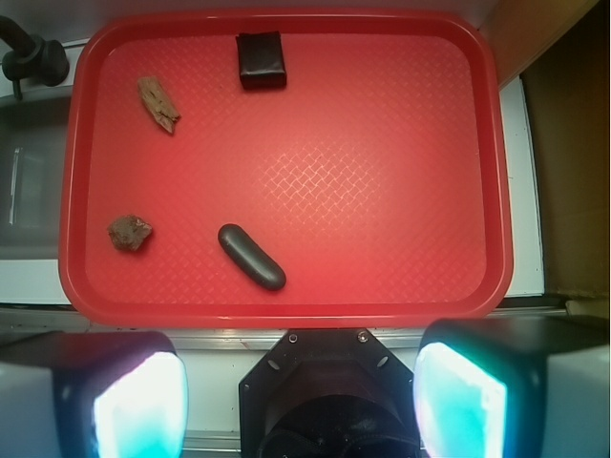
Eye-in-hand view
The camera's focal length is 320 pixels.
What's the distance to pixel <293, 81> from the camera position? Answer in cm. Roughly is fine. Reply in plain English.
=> In camera coordinates, pixel <293, 81> has a depth of 31 cm.
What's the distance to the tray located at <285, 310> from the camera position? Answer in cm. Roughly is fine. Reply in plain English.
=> In camera coordinates, the tray located at <285, 310> has a depth of 28 cm.
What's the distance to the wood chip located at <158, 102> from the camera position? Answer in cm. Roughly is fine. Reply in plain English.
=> In camera coordinates, the wood chip located at <158, 102> has a depth of 30 cm.
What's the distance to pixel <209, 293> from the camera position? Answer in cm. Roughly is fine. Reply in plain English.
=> In camera coordinates, pixel <209, 293> has a depth of 29 cm.
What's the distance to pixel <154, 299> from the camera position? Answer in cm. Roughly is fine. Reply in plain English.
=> In camera coordinates, pixel <154, 299> has a depth of 29 cm.
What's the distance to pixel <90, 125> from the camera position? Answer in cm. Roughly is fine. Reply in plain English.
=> In camera coordinates, pixel <90, 125> has a depth of 31 cm.
